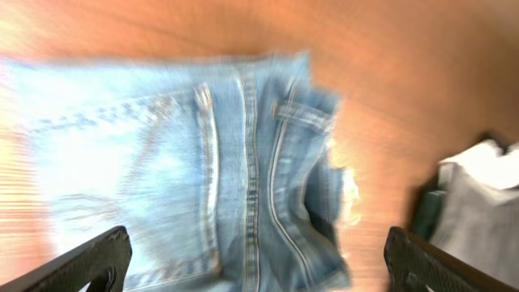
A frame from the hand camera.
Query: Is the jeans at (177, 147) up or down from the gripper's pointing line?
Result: To aim directly at the jeans at (177, 147), the end effector must shift, in its own frame, down.
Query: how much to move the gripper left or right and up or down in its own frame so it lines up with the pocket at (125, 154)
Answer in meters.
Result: It's 0.109 m to the left and 0.027 m down in the gripper's frame.
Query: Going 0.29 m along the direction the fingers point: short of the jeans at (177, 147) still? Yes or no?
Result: no
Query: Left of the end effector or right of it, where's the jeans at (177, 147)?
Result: That's left.
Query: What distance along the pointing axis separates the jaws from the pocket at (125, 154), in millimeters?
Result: About 117 mm along the axis.
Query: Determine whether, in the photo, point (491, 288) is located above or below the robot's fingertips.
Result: Point (491, 288) appears below the robot's fingertips in the photo.
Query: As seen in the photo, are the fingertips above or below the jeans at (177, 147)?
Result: In the photo, the fingertips are below the jeans at (177, 147).
